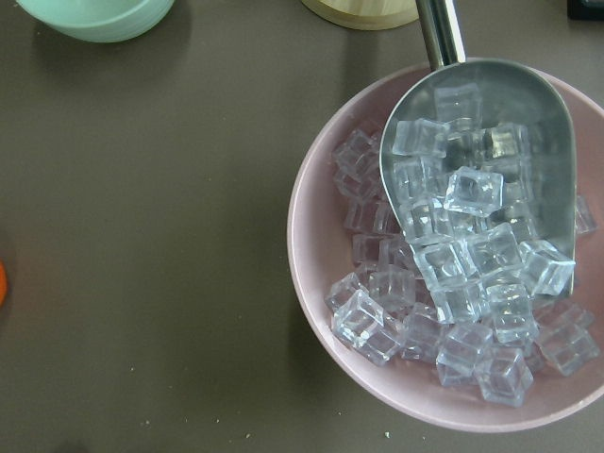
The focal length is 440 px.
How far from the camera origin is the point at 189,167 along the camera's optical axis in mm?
349

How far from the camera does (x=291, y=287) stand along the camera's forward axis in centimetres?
32.9

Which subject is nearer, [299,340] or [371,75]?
[299,340]

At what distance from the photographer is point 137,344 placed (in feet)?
1.075

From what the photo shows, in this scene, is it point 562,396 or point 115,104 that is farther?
point 115,104

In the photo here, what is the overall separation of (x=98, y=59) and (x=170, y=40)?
0.063 m

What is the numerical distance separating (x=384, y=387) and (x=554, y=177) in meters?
0.145

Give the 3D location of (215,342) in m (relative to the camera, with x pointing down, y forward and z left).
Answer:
(0.087, 0.325, 0.065)

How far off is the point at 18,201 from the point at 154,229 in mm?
115

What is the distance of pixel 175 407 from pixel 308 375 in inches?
3.94

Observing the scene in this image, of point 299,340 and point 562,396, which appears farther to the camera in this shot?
point 299,340

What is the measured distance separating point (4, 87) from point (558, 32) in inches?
18.18

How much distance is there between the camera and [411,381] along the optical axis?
0.856 feet

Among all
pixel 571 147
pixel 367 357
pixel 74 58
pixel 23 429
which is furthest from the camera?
pixel 74 58

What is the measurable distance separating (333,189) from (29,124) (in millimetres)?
263

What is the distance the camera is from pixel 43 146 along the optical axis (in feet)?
1.172

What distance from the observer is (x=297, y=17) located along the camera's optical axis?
14.38 inches

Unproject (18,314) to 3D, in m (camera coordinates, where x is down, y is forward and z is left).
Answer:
(0.069, 0.336, 0.220)

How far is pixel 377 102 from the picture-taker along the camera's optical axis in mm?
256

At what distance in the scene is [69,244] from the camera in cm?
34.3

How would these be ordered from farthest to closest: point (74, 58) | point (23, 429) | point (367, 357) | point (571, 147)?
point (74, 58) > point (23, 429) > point (367, 357) > point (571, 147)

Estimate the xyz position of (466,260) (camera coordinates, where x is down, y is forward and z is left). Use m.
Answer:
(0.019, 0.237, -0.089)

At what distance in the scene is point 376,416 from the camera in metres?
0.310
